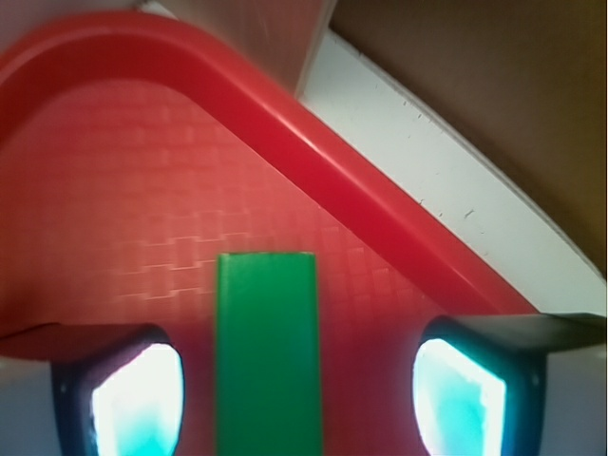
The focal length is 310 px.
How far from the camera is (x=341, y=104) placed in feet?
0.45

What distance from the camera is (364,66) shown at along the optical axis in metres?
0.14

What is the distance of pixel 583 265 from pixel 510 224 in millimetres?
50

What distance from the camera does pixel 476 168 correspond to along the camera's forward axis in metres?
0.14

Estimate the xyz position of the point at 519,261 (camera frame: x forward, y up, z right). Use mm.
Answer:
(136, -13, 104)

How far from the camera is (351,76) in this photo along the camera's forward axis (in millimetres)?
139

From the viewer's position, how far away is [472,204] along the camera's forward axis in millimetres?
138

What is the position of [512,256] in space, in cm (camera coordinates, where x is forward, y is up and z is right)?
(13.6, -1.1, 10.1)

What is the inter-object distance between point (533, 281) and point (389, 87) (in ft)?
0.36

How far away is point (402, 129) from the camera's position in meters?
0.14

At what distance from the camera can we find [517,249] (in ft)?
0.45

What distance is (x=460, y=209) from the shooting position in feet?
0.45

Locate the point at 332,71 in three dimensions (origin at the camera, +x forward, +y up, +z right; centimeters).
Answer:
(13.8, 7.2, 2.0)

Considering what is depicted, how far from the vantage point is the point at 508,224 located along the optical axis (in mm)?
139
